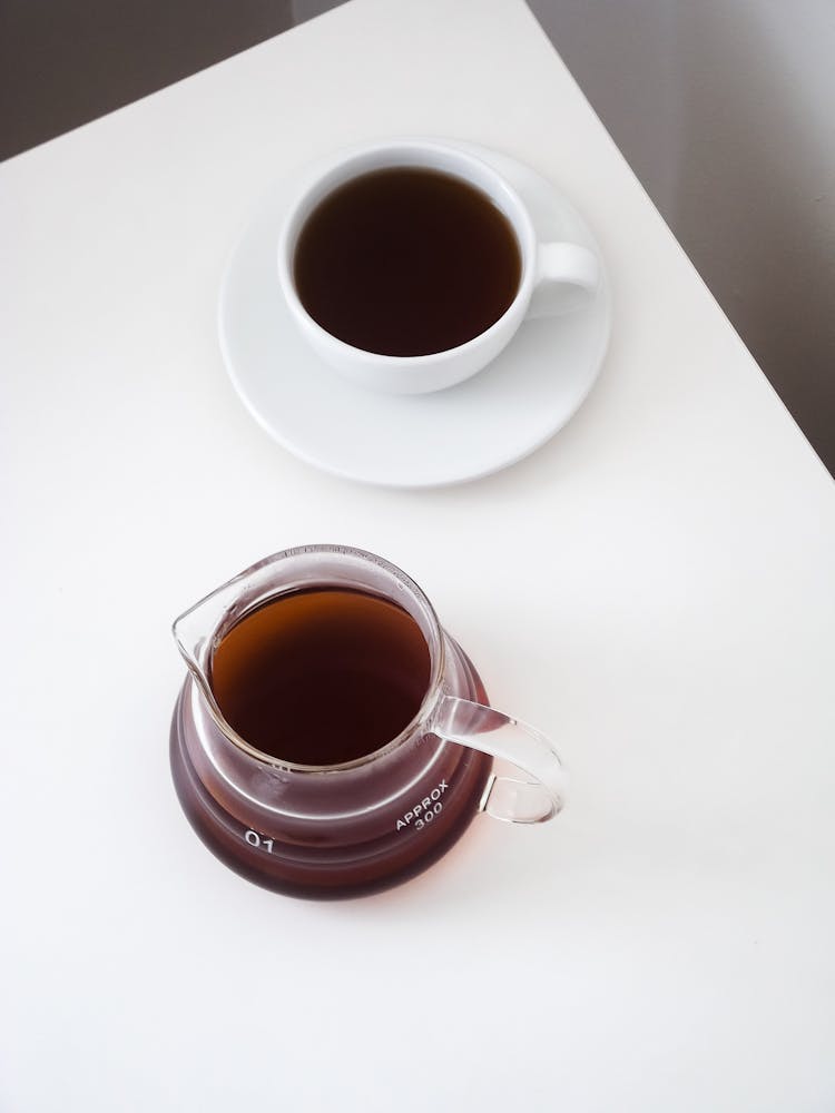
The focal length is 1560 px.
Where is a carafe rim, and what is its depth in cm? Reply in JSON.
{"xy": [232, 617], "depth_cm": 51.3}
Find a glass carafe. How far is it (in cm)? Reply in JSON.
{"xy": [357, 793], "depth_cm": 49.0}
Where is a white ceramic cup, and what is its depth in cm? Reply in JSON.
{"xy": [457, 364], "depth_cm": 56.6}
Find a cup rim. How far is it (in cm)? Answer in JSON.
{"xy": [365, 165], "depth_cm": 60.0}
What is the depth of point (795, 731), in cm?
56.9
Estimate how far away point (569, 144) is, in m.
0.661
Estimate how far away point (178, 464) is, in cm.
61.5
